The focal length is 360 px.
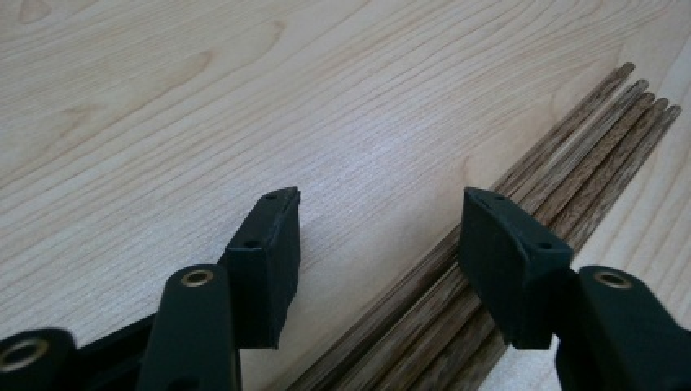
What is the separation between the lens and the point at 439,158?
0.128 meters

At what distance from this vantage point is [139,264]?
103 mm

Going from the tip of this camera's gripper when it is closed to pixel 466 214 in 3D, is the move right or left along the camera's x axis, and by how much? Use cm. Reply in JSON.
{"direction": "right", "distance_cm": 2.1}

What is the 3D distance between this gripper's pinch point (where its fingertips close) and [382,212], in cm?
0.5

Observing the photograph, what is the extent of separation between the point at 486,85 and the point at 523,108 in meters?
0.018

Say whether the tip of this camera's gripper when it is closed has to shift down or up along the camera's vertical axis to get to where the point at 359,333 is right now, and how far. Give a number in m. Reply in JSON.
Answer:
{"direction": "down", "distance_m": 0.031}

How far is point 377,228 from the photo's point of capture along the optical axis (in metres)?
0.114

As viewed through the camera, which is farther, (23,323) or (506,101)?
(506,101)

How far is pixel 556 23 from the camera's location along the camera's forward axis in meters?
0.167

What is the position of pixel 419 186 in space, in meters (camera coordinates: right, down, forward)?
(0.025, -0.003, 0.122)

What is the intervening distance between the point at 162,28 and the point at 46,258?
0.097 meters

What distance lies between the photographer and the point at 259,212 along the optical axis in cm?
8.1

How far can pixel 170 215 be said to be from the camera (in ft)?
0.361

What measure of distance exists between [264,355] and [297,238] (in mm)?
33

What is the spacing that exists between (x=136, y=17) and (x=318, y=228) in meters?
0.120

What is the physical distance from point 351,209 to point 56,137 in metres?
0.102

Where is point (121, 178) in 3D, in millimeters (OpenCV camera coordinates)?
(-73, -6, 114)

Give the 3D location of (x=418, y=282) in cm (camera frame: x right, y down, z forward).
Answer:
(2.2, 2.6, 10.6)

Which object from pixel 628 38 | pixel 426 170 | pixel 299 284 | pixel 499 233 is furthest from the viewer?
pixel 628 38

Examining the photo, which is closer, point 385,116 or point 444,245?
point 444,245

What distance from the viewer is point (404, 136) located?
131mm

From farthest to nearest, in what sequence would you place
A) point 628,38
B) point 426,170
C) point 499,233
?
point 628,38 → point 426,170 → point 499,233

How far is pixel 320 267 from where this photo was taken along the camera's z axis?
0.107 m

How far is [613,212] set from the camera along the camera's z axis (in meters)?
0.124

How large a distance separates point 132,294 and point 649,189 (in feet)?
0.585

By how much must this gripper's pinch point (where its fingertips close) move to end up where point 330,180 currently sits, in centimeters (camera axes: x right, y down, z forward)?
(-1.5, -1.3, 0.7)

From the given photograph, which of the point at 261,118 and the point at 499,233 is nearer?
the point at 499,233
